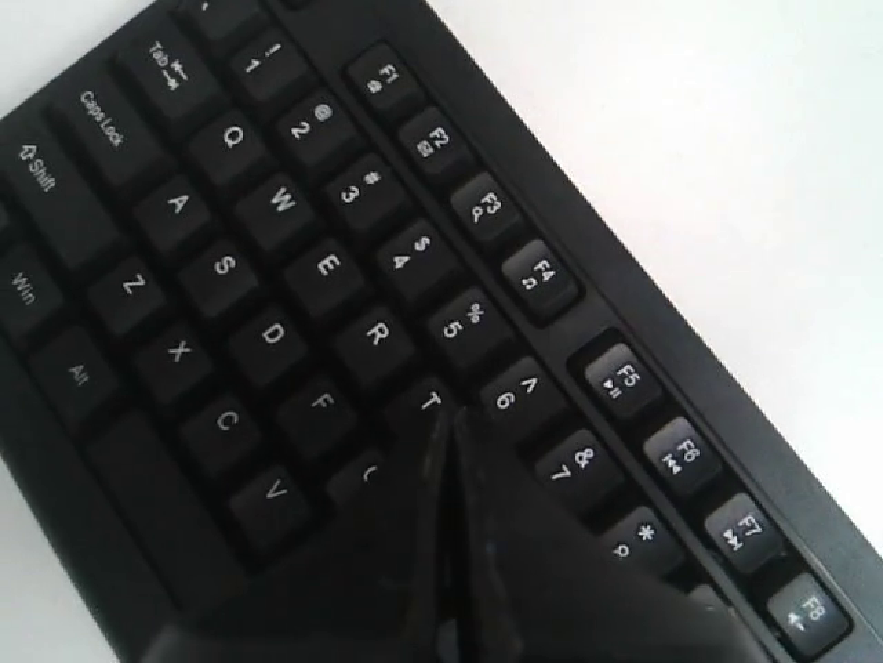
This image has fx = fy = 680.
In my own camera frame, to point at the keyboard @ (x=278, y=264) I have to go up.
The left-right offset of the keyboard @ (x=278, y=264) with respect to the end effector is 38 mm left.
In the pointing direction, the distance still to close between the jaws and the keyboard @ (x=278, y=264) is 46 mm.
